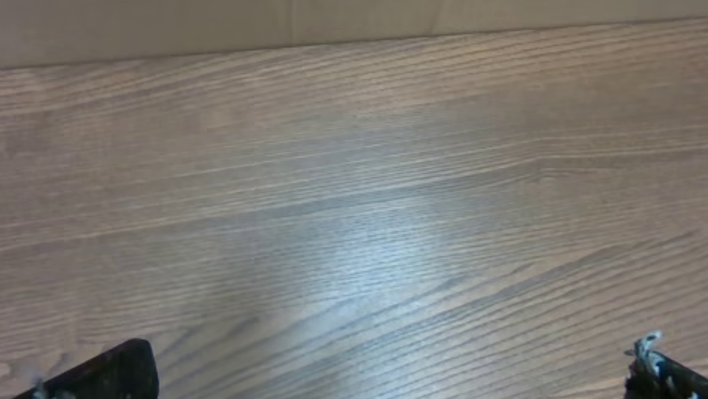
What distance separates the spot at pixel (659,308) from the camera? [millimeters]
About 453mm.
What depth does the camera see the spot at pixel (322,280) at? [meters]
It's roughly 0.434m from the lens.
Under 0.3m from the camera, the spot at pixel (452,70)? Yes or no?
No.
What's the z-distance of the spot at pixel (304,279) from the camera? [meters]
That's 0.433m.
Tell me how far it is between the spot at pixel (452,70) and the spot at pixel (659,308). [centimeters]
32.1cm or so.
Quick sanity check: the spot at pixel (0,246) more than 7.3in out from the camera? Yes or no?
Yes.
